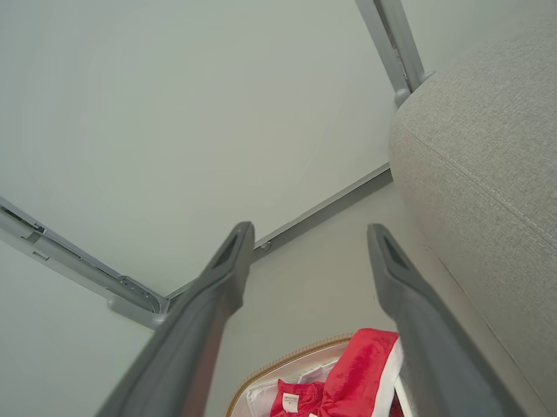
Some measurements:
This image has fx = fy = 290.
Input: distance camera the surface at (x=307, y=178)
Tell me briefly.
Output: 31.1 in or so.
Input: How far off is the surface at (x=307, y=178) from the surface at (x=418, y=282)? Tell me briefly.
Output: Around 28.5 in.
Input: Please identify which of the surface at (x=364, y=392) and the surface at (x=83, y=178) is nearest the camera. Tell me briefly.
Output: The surface at (x=364, y=392) is in front.
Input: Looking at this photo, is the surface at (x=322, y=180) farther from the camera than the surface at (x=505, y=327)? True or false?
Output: True.
